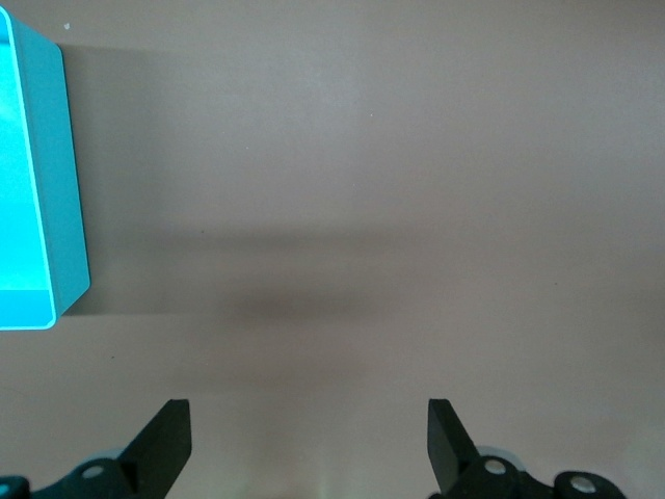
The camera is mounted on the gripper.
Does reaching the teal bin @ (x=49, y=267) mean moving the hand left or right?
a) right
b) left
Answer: b)
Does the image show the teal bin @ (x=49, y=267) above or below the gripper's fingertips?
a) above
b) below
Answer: a)
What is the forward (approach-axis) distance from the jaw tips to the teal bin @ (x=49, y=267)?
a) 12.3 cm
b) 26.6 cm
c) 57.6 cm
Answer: b)
